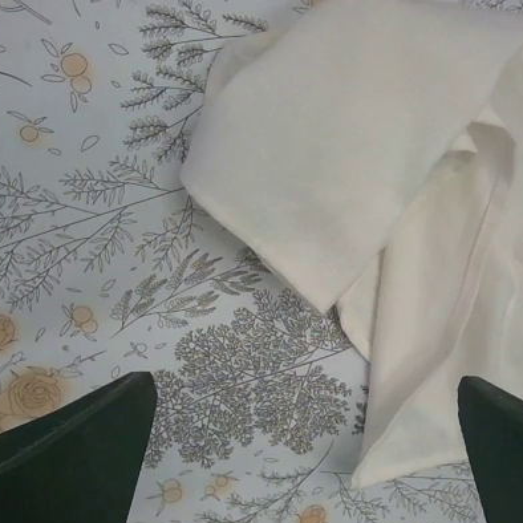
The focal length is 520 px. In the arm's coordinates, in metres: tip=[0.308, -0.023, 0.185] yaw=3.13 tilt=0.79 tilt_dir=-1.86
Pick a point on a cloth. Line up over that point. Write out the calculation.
Cloth: pixel (389, 146)
Going straight down, the gripper lands at: (233, 319)
Error right in the image ~ 0.074 m
Error up in the image ~ 0.093 m
Image right, in the arm's axes = (cos(yaw), sin(yaw)) = (cos(3.13), sin(3.13)) = (-1.000, 0.012)
Image up, in the arm's axes = (-sin(yaw), cos(yaw)) = (-0.012, -1.000)
Move = error right * image right + error up * image up = 0.074 * (-1.000, 0.012) + 0.093 * (-0.012, -1.000) = (-0.075, -0.092) m
New position = tip + move = (0.308, -0.023) + (-0.075, -0.092) = (0.233, -0.115) m
Length of the move = sqrt((-0.075)**2 + (-0.092)**2) = 0.119 m
Lined up before the move (within 0.02 m)? 0.119 >= 0.02, so no
